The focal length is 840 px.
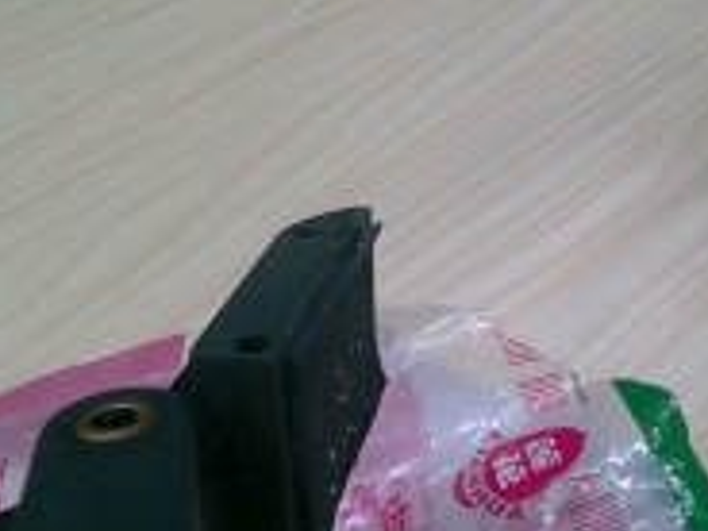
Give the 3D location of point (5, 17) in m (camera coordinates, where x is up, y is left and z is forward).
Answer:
(0.110, 0.151, 0.410)

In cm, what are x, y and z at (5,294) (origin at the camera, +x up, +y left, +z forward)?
(-0.9, 10.8, 29.3)

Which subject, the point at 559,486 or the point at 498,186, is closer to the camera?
the point at 559,486

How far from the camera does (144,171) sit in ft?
1.044

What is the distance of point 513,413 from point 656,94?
0.161 meters

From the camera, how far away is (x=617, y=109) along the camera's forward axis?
0.938 feet

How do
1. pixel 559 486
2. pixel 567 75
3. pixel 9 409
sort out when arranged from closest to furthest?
pixel 559 486 < pixel 9 409 < pixel 567 75

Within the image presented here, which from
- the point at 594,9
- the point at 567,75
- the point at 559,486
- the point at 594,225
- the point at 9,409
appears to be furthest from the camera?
the point at 594,9

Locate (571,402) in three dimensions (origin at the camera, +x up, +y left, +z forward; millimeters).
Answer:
(-30, -48, 177)

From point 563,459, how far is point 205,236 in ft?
0.519

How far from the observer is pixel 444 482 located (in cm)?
17.5

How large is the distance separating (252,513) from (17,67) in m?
0.341

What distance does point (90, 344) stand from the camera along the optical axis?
0.270 m

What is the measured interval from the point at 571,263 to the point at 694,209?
0.044m

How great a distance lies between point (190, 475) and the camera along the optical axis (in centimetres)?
6.9

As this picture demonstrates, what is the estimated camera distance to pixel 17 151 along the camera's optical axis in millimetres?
340

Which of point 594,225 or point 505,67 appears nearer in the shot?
point 594,225

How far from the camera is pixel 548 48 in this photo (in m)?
0.316

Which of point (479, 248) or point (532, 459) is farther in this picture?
point (479, 248)

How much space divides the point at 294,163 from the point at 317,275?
214 mm

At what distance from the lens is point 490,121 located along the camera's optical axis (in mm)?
296

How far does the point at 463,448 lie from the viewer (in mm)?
177

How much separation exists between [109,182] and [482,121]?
134 mm
